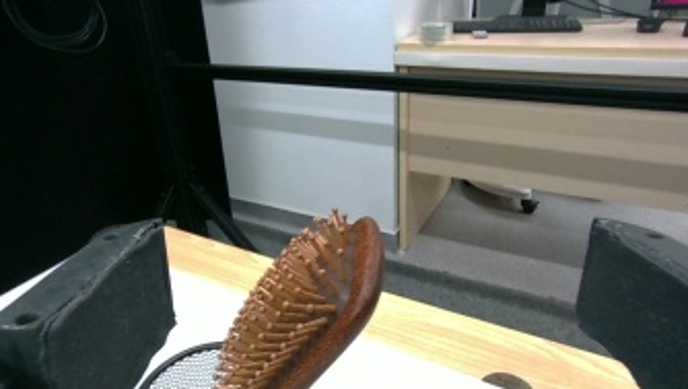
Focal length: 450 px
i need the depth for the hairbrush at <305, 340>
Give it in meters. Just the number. 0.188
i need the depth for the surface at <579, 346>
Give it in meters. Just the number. 1.219
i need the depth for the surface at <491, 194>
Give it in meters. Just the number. 2.025
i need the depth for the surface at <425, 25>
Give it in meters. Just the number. 1.289
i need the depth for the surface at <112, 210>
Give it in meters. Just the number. 1.507
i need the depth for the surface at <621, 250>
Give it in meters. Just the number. 0.084
